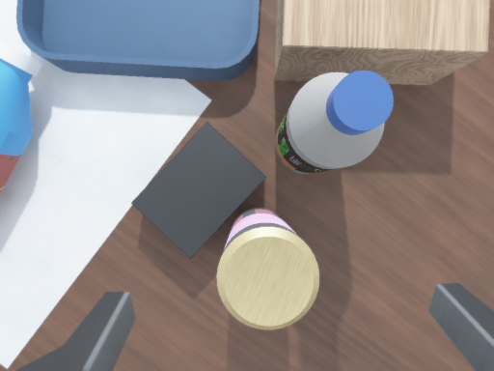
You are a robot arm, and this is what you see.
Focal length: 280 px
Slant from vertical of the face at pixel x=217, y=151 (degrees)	90
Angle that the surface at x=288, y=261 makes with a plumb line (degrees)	90
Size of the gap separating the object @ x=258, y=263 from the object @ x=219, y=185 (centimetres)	0.6
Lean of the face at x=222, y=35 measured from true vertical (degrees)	90
